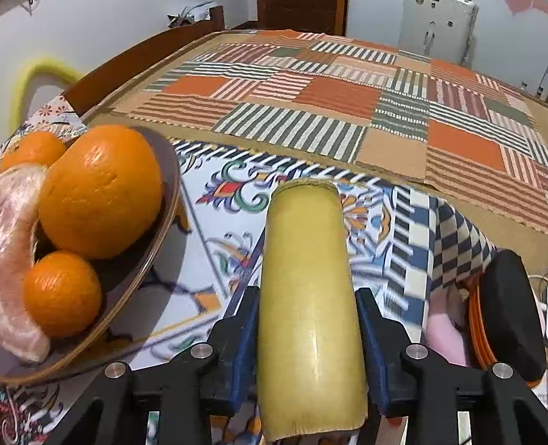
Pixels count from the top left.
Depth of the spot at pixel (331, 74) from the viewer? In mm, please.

718 mm

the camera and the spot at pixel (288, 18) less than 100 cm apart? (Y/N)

N

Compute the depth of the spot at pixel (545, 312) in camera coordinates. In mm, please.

255 mm

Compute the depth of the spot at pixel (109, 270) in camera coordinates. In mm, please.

124 mm

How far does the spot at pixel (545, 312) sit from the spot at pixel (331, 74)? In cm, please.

73.9 cm

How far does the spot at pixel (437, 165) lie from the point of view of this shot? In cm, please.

46.3 cm

